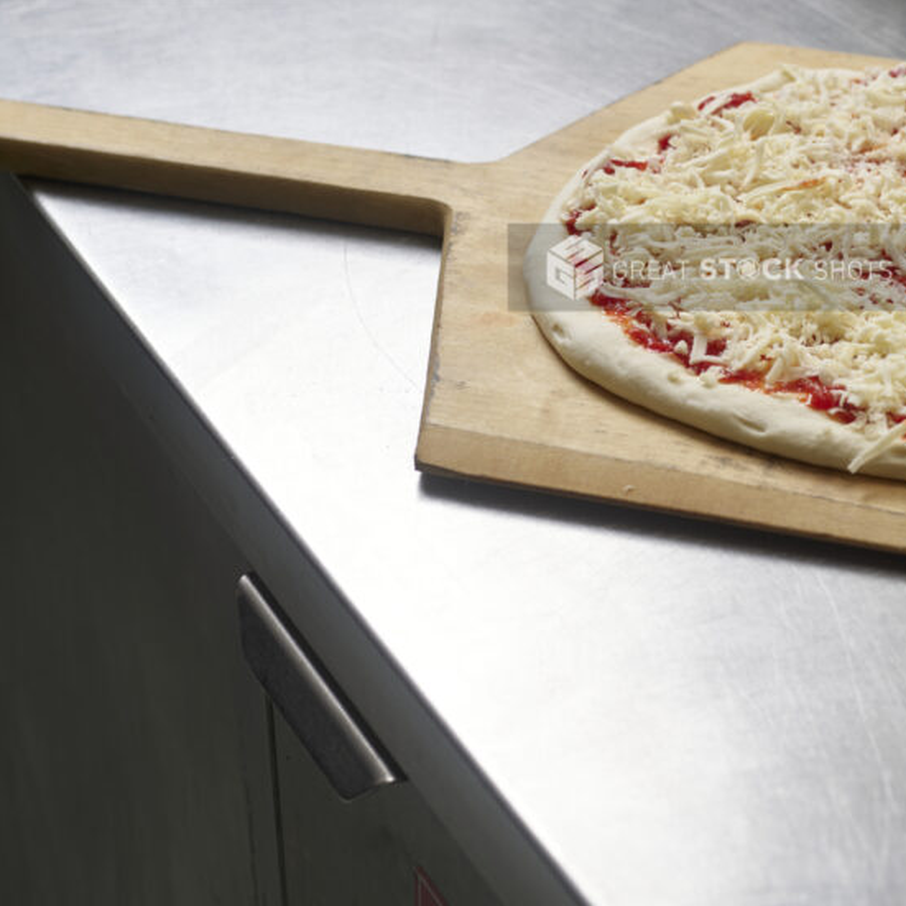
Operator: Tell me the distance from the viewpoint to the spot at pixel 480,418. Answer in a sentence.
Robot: Measured from the camera, the spot at pixel 480,418 is 1017 millimetres away.
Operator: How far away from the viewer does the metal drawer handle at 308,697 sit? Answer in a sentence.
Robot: From the viewpoint of this photo, the metal drawer handle at 308,697 is 993 millimetres away.
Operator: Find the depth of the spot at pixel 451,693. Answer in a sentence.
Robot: The distance from the camera to the spot at pixel 451,693 is 916 millimetres.
